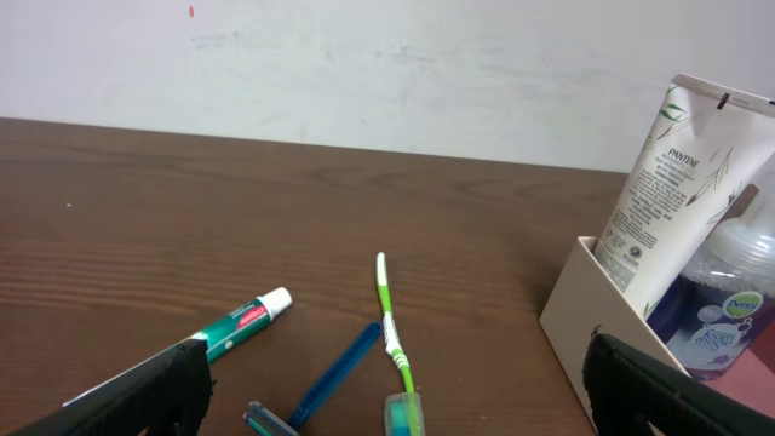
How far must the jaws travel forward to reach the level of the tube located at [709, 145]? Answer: About 14.1 centimeters.
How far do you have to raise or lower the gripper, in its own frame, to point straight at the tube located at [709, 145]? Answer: Up 1.4 centimeters.
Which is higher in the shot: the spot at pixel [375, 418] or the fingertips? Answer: The fingertips.
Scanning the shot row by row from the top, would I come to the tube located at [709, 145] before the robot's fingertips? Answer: Yes.
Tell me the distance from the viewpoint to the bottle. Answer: About 26.5 centimeters.
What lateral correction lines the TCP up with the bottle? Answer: Right 22.2 centimeters.
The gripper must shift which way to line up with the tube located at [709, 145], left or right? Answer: Right.
